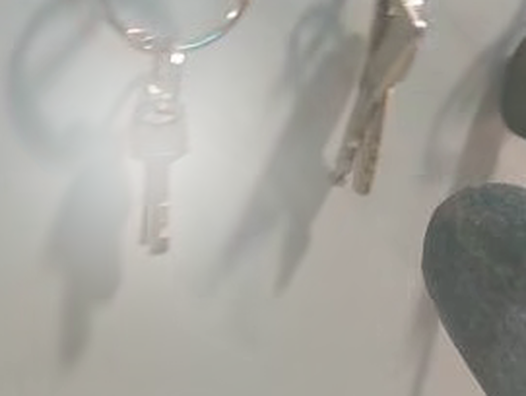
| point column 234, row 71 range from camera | 0.21m |
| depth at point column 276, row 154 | 0.22m |
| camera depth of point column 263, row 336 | 0.24m |
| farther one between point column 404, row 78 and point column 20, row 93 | point column 404, row 78 |
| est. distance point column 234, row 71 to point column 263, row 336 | 0.08m |
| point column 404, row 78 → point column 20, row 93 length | 0.11m |
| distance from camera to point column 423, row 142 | 0.24m |
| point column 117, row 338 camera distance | 0.22m |
